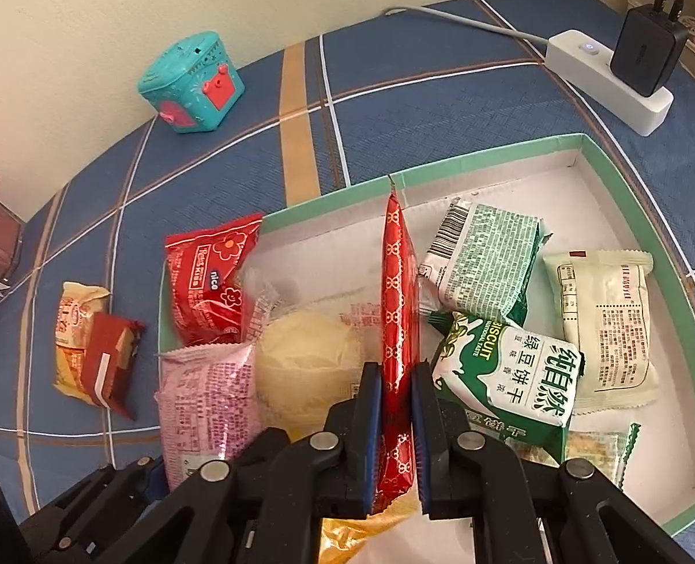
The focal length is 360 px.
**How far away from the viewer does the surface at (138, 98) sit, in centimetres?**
36.4

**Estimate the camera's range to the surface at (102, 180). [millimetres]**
371

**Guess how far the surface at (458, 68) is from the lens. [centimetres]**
25.7

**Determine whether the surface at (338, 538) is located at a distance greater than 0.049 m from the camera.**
Yes.

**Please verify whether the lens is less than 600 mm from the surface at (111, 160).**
Yes.

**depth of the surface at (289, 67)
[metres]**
0.329

